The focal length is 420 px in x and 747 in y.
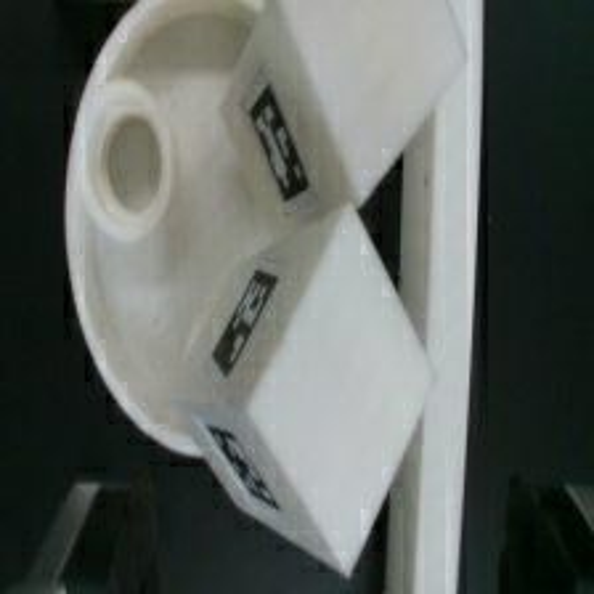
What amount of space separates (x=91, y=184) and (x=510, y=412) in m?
0.203

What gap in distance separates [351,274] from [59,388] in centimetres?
14.1

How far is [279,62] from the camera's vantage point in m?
0.108

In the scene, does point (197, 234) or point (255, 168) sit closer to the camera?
point (255, 168)

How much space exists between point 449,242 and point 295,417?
0.104 meters

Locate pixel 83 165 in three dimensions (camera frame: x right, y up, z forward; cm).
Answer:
(-7.5, 2.4, 14.4)

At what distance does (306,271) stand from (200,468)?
0.378 ft

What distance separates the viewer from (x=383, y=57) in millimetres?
102

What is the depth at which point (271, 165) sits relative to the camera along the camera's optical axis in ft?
0.446

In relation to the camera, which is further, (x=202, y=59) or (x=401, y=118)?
(x=202, y=59)

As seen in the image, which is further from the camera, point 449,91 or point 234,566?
point 234,566

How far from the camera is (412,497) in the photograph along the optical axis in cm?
18.5

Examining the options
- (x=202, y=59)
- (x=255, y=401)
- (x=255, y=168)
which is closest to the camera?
(x=255, y=401)

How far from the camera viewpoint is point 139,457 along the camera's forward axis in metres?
0.184

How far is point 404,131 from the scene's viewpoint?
4.08 inches

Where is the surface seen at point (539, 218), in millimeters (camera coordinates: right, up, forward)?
(121, 21, 213)

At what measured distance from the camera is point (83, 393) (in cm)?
17.8

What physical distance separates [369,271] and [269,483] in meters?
0.039

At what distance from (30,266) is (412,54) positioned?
6.13 inches

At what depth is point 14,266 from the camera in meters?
0.170

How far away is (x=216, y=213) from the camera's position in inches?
6.98

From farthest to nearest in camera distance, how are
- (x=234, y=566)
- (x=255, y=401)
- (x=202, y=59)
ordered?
(x=234, y=566)
(x=202, y=59)
(x=255, y=401)

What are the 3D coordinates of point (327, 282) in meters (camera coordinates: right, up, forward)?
(0.006, 0.001, 0.093)
